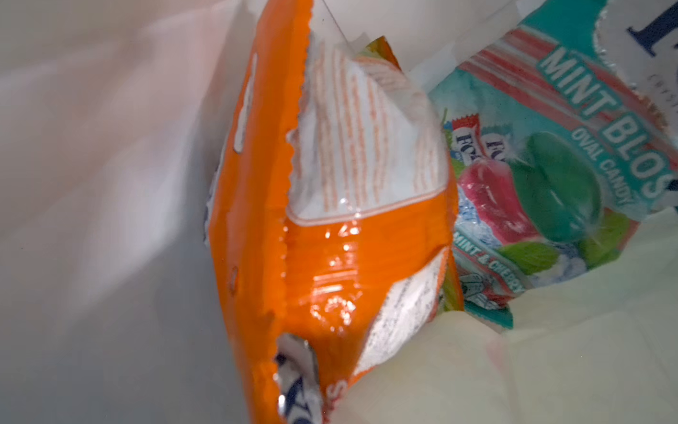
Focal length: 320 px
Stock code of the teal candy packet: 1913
Range to the crinkly orange-and-white foil packet at <340, 204>, in millimetres? Digits only. Answer: 77
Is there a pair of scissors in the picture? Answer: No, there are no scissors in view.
Distance, the crinkly orange-and-white foil packet at <340, 204> to the surface at <295, 138>, in millimetres? Digits only. Answer: 18
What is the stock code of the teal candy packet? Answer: The stock code of the teal candy packet is 1913.
Can you estimate how far the surface at <380, 203> is from the surface at <425, 265>, in millimetres? Digits only. Answer: 22
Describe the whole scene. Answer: A shiny orange and white packet stands near the middle, with a teal bag of oval candy behind it to the right. The candy bag has pictures of red and green sweets and mint leaves on it. The surfaces around them are pale and plain.
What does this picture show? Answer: It shows a shiny orange and white packet next to a teal packet of mint candy, both on a pale surface.
Give me the depth of the surface at <295, 138>. I need it in millimetres. Digits only. Answer: 76
